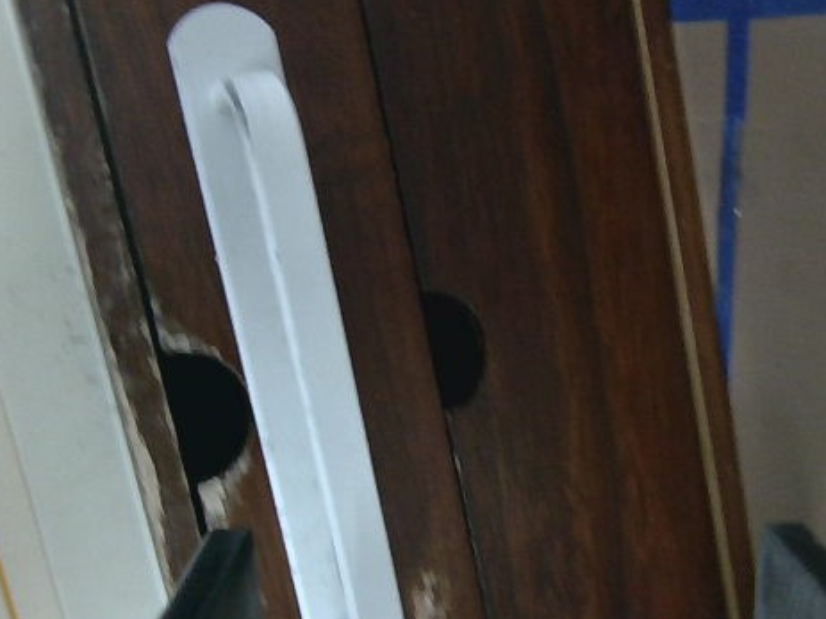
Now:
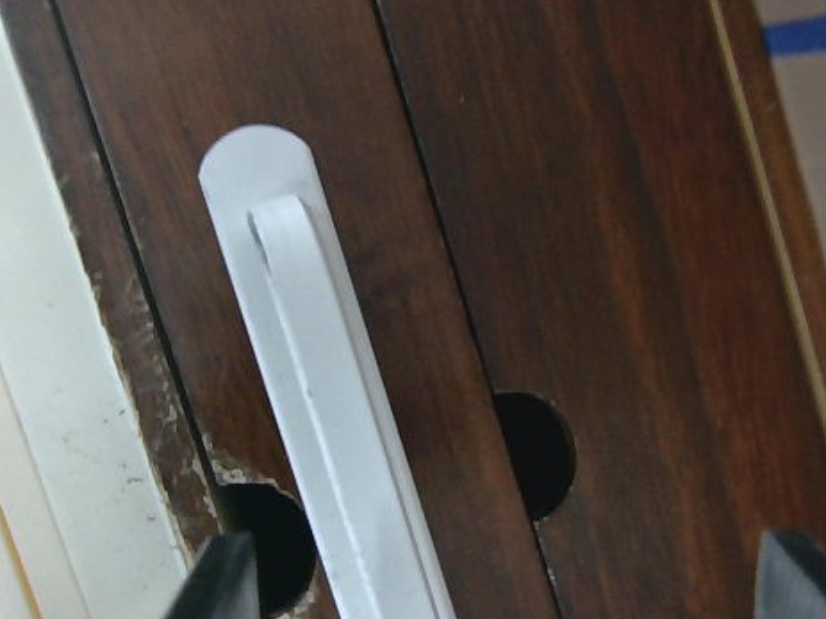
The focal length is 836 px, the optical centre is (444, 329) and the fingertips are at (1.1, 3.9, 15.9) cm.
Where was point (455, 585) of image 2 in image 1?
[377, 468]
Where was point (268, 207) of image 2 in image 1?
[248, 78]
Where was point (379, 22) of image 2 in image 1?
out of view
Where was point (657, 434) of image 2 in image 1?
[555, 344]
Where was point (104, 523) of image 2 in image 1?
[44, 380]
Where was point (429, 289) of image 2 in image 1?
[371, 187]
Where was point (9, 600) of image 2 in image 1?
out of view
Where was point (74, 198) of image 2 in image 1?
[40, 48]
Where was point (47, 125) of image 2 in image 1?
out of view
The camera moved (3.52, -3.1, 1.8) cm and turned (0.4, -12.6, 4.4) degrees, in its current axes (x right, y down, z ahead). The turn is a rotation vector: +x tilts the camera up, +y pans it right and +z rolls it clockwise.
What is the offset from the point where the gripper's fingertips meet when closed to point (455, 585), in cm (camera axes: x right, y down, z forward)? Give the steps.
In image 1: (377, 468)
Lens distortion: small
With the camera's turn undone = (377, 468) rotated by (-0.4, 12.6, -4.4) degrees = (573, 473)
Disparity in x = 573 - 455 = 118 px
Pixels from centre = 573 - 444 = 129 px
Depth = (focal length × move right - pixels from centre × move ahead) / disparity = (836 × 3.52 - 129 × 1.8) / 118 = (2942.72 - 232.2) / 118 = 2710.52 / 118 = 23.0 cm
Right of the camera = (x - centre x) × depth / focal length = (455 - 444) × 23.0 / 836 = 0.3 cm
Down from the camera = (y - centre y) × depth / focal length = (585 - 329) × 23.0 / 836 = 7.0 cm
From the fingertips = (right, down, depth) - fingertips = (0.3, 7.0, 23.0) - (1.1, 3.9, 15.9) = (-0.8, 3.1, 7.1) cm
Would the fingertips close on that exact spot? no
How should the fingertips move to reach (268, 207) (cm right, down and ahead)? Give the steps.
In image 1: (248, 78)
Lens distortion: small
With the camera's turn undone = (248, 78) rotated by (-0.4, 12.6, -4.4) degrees = (418, 100)
Disparity in x = 418 - 268 = 150 px
Pixels from centre = 418 - 444 = -26 px
Depth = (focal length × move right - pixels from centre × move ahead) / disparity = (836 × 3.52 - (-26) × 1.8) / 150 = (2942.72 - (-46.8)) / 150 = 2989.52 / 150 = 19.9 cm
Right of the camera = (x - centre x) × depth / focal length = (268 - 444) × 19.9 / 836 = -4.2 cm
Down from the camera = (y - centre y) × depth / focal length = (207 - 329) × 19.9 / 836 = -2.9 cm
From the fingertips = (right, down, depth) - fingertips = (-4.2, -2.9, 19.9) - (1.1, 3.9, 15.9) = (-5.3, -6.8, 4.0) cm
Would the fingertips close on that exact spot? no
